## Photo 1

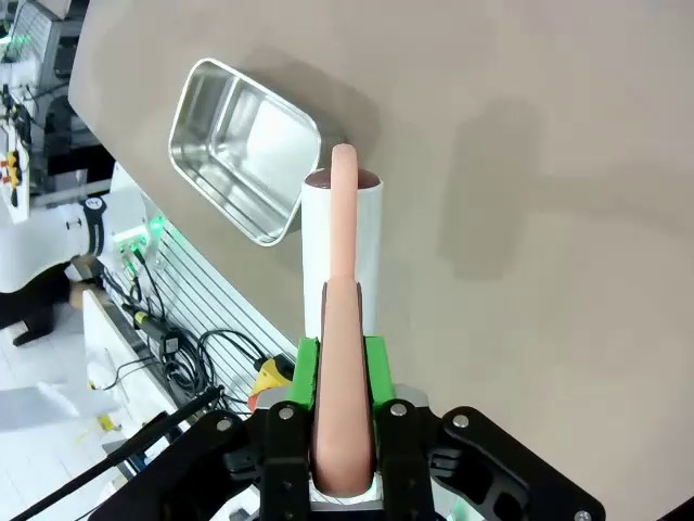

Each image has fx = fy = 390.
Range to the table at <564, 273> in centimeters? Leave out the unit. 27.8
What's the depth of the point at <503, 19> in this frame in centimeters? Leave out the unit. 24.5
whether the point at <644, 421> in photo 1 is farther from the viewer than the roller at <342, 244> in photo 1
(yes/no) yes
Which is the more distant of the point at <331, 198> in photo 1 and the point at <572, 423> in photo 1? point at <572, 423> in photo 1
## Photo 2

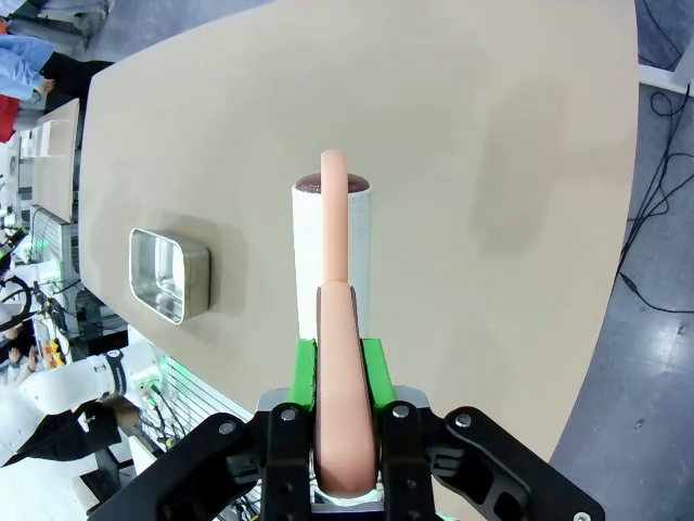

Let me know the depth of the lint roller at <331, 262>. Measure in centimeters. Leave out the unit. 17.3
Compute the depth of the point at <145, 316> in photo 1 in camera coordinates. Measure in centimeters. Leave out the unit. 85.2
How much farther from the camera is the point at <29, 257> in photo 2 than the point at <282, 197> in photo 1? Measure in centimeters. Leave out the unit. 166.5
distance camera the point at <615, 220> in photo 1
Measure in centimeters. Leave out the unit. 24.7
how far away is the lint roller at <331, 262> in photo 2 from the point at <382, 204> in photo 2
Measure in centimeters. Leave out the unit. 24.1
